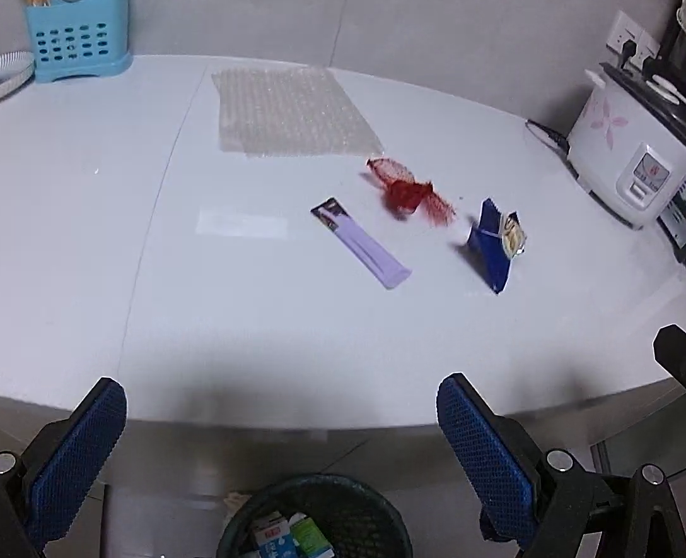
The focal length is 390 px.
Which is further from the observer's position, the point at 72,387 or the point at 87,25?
the point at 87,25

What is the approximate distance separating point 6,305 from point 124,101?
0.313 m

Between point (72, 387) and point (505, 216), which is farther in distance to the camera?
point (505, 216)

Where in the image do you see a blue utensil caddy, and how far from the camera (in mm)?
(79, 40), 372 mm

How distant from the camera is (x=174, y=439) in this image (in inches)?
8.84

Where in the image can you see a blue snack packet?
(495,242)

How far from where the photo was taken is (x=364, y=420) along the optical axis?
0.242 m

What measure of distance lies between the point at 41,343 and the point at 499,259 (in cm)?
37.4

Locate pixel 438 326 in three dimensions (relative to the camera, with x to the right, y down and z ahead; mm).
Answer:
(77, 38, 304)

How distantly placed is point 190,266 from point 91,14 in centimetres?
41.6

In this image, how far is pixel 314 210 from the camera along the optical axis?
0.347 m

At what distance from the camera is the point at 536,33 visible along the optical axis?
52.6cm

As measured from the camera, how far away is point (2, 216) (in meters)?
0.250

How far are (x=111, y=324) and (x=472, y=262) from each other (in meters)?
0.316

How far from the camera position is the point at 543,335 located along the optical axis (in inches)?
13.05

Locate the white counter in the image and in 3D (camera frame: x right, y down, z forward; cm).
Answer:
[31, 254], at (-24.9, -2.0, 24.0)

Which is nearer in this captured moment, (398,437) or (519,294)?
(398,437)

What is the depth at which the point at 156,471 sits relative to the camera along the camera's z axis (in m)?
0.465

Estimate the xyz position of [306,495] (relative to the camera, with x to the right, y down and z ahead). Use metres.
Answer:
(-0.045, 0.337, 0.539)

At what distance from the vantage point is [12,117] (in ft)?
1.105

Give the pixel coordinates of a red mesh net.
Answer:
(410,191)

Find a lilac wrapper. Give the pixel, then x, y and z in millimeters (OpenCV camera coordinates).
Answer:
(362, 243), at (17, -31, 334)
